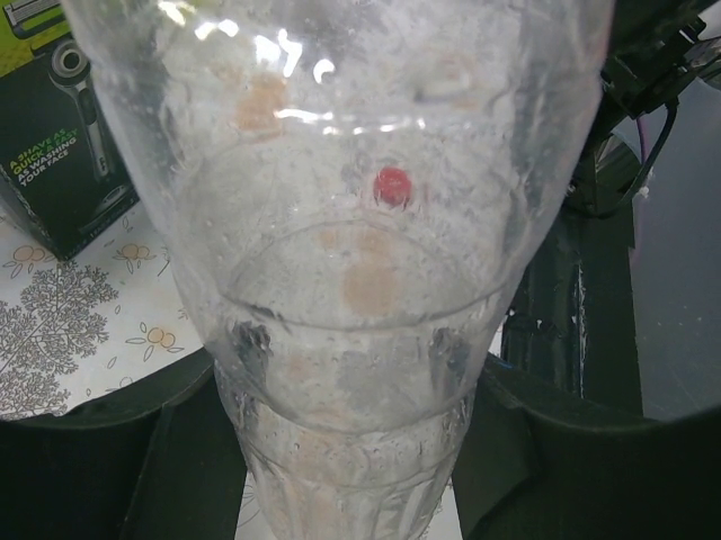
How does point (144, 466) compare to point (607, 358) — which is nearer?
point (144, 466)

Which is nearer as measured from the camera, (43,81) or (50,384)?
(43,81)

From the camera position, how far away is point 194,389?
8.6cm

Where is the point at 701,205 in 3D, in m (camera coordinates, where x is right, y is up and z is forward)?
(0.384, 0.076, 0.479)

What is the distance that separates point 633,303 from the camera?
15.34 inches

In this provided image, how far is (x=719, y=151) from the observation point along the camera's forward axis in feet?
1.75

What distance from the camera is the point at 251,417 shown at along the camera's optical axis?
0.09 metres

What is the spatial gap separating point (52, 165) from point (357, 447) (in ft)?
0.71

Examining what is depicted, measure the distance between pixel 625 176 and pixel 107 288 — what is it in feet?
1.57

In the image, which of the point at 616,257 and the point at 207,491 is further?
the point at 616,257

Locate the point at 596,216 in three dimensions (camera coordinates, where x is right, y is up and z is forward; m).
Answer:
(0.234, 0.055, 0.419)

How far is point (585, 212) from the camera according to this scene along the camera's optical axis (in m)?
0.42

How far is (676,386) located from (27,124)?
1.548 feet

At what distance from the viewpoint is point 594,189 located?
430 millimetres

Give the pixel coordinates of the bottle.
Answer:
(391, 186)

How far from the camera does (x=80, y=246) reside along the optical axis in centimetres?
27.5

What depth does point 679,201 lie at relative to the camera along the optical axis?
47.2cm

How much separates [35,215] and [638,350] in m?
0.44
